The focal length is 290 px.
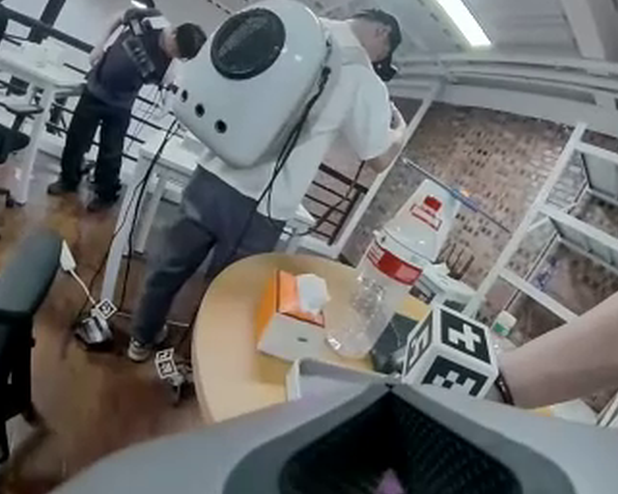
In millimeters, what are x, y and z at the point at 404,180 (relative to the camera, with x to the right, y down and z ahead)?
(1087, -783, 3183)

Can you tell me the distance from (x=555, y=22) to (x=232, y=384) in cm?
297.1

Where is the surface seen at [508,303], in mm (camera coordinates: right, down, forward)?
(1429, 435, 1766)

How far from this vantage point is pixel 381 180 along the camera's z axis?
3.438 meters

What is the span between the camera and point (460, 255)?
2.281 meters

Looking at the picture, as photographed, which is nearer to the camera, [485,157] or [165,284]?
[165,284]

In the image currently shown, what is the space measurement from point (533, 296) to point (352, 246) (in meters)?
2.538

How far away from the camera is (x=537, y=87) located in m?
1.939

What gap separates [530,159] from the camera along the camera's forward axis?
1933 millimetres

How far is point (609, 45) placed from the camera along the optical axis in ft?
3.303

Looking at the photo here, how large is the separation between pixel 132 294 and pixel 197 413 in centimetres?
72.9

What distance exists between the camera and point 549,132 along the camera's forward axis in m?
1.816

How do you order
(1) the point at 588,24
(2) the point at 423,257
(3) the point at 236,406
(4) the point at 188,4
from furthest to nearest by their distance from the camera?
1. (4) the point at 188,4
2. (1) the point at 588,24
3. (2) the point at 423,257
4. (3) the point at 236,406

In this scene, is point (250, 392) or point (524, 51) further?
point (524, 51)

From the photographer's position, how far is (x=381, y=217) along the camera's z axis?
3337 millimetres

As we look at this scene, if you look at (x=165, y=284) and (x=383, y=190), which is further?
(x=383, y=190)

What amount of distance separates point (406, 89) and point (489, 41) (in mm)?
2133

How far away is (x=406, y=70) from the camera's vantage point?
3.376m

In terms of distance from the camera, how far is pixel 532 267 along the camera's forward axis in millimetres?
1674

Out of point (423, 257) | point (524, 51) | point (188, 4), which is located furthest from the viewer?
point (188, 4)

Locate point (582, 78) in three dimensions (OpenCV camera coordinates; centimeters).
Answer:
(191.1, -127.1, 132.5)

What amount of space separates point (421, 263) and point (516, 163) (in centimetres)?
234.9

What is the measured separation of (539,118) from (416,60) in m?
1.735
